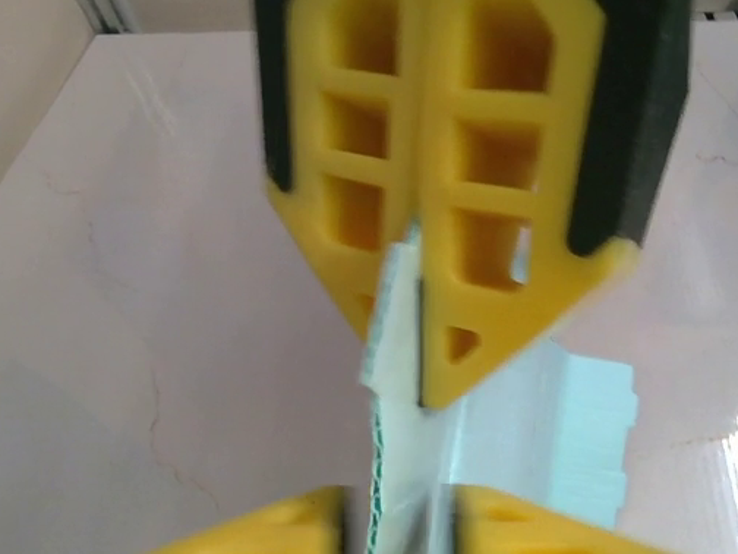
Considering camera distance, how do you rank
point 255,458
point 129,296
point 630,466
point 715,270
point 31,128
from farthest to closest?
point 31,128, point 129,296, point 715,270, point 255,458, point 630,466

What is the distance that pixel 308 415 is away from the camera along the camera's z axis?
0.372 meters

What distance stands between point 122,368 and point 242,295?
0.321 feet

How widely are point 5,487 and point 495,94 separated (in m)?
0.419

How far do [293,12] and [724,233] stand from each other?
0.434 metres

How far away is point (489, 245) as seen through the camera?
0.272 feet

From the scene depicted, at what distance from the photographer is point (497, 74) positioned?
0.076 m

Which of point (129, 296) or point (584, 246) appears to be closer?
point (584, 246)

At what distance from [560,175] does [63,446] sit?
0.404 m

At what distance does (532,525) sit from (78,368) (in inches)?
16.15

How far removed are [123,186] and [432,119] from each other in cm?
50.6

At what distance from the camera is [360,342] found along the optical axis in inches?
15.68

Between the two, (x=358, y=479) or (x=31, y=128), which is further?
(x=31, y=128)

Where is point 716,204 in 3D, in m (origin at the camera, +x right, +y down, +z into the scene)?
(0.267, -0.056, 0.432)

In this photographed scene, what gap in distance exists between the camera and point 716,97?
1.643ft

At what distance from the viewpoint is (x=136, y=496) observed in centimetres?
35.4

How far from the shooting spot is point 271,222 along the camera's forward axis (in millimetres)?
475

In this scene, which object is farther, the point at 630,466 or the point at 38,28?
the point at 38,28

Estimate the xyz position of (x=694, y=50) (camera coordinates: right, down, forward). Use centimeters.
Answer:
(31.2, -21.7, 54.3)

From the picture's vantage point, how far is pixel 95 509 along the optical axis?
13.88 inches

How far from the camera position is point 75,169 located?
21.40 inches

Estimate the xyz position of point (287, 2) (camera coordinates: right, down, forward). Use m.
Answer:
(-0.011, -0.037, 0.079)

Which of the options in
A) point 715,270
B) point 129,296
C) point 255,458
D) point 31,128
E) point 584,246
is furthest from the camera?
point 31,128
